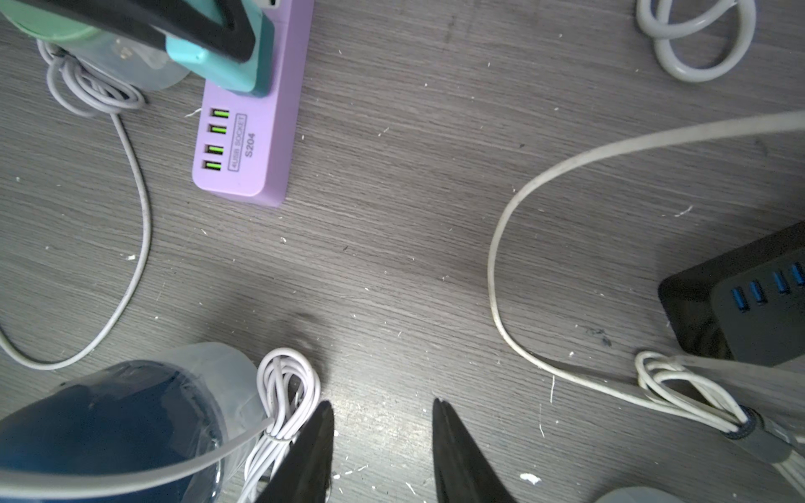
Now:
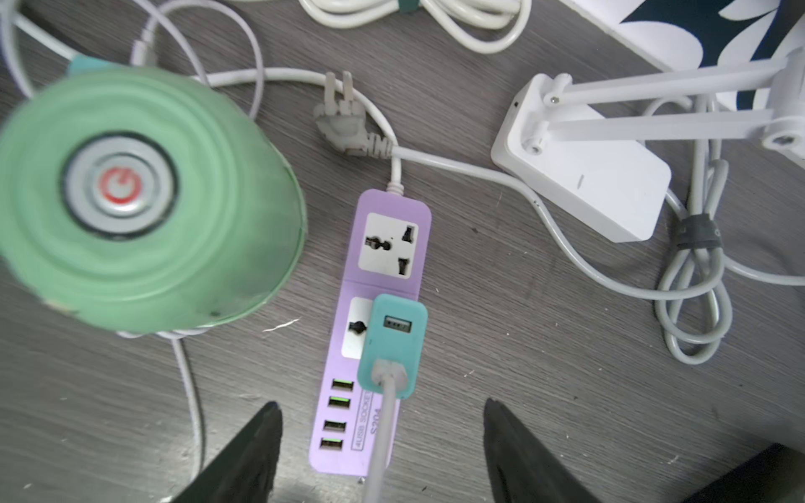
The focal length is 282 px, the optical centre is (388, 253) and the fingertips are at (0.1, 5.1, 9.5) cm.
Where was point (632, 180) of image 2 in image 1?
out of view
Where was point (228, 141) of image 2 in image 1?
out of view
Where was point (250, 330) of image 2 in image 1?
[175, 117]
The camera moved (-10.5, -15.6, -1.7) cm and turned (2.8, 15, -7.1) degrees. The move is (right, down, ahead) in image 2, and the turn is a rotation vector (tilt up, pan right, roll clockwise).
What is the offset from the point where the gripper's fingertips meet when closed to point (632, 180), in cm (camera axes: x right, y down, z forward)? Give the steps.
Same point in image 1: out of view, so can't triangulate
Estimated depth ≈ 21.8 cm
Right of the camera ≈ 19.0 cm
Down from the camera ≈ -5.3 cm
Offset = (right, down, depth) − fingertips = (19.0, -5.3, 21.8) − (0.1, 5.1, 9.5) = (18.9, -10.4, 12.3) cm
Would closing now pinch that exact spot? no
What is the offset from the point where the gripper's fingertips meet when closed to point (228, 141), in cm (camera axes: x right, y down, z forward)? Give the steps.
Same point in image 1: out of view, so can't triangulate
Estimated depth ≈ 8.2 cm
Right of the camera ≈ -4.6 cm
Down from the camera ≈ -3.1 cm
Offset = (right, down, depth) − fingertips = (-4.6, -3.1, 8.2) − (0.1, 5.1, 9.5) = (-4.7, -8.2, -1.3) cm
Would closing now pinch that exact spot? no
